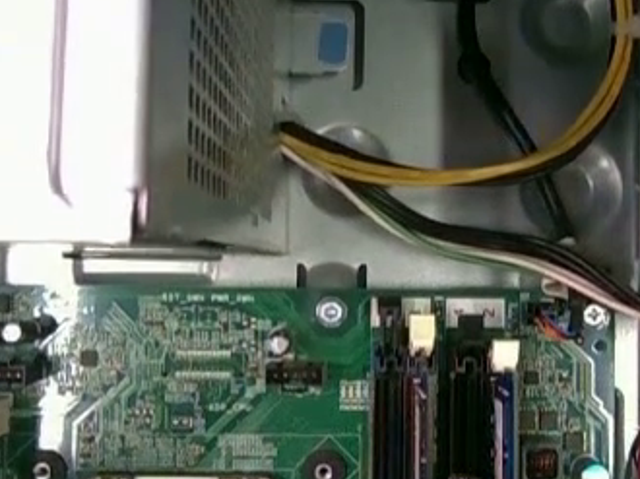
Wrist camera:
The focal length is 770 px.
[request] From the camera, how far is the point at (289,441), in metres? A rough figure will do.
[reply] 0.21
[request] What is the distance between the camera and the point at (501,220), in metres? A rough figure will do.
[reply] 0.22
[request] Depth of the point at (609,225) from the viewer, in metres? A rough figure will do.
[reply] 0.22
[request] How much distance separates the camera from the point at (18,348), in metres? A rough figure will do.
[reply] 0.21
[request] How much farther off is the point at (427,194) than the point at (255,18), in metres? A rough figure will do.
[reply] 0.07
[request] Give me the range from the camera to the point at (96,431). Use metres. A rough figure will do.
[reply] 0.21
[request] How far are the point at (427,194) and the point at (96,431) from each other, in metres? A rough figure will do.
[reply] 0.11
